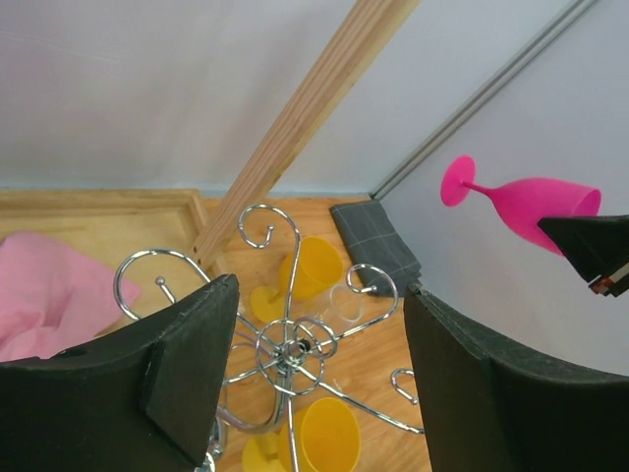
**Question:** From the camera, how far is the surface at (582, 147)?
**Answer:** Close to 74.4cm.

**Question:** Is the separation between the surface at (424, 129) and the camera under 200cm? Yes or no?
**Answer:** Yes

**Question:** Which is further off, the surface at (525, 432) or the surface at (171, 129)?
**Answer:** It would be the surface at (171, 129).

